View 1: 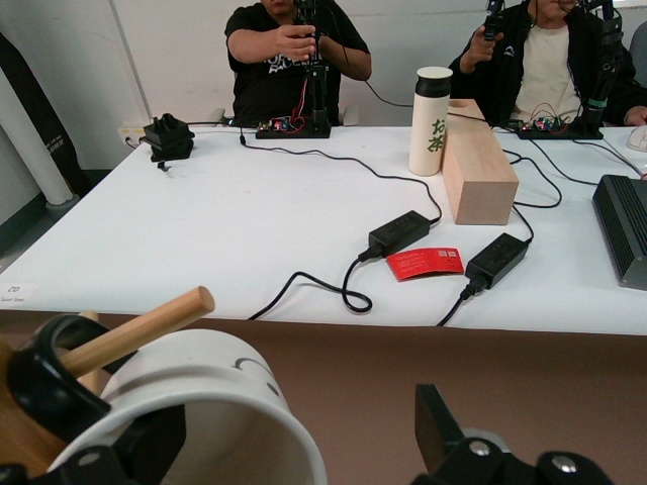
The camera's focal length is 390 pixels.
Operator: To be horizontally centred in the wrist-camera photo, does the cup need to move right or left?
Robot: left
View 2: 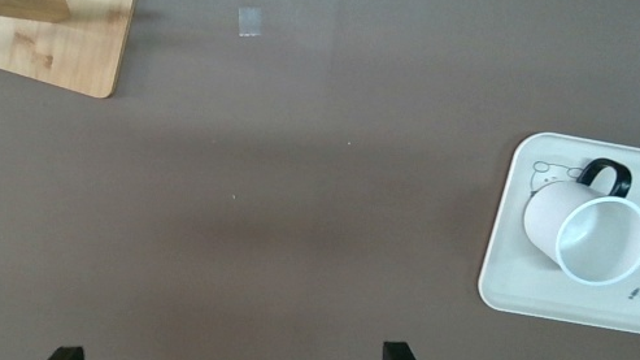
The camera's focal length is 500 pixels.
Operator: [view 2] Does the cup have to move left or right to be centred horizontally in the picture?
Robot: left
